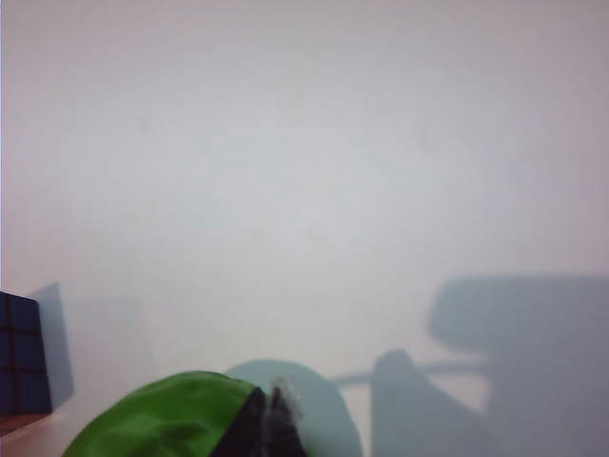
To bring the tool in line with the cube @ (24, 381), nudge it left.
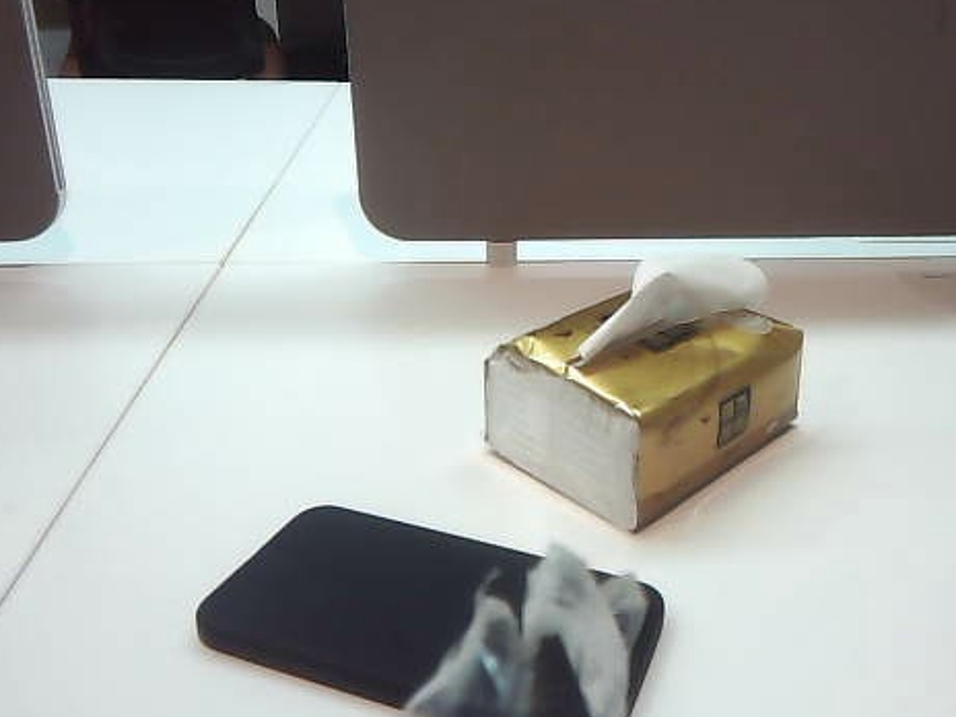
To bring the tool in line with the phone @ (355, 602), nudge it left.
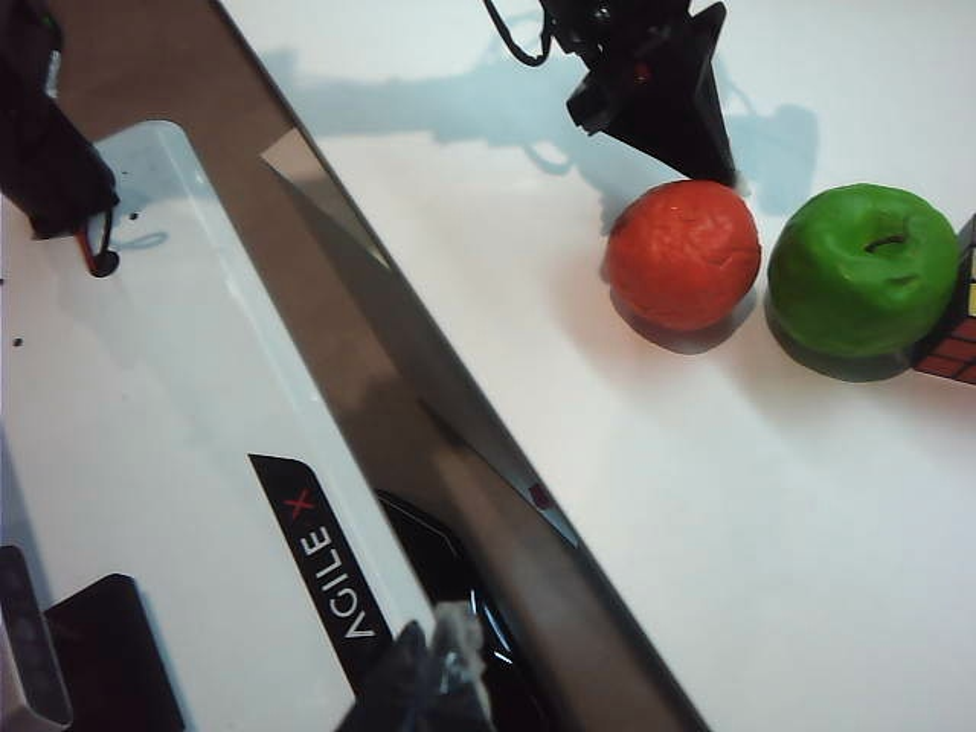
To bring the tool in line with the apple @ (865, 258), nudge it right.
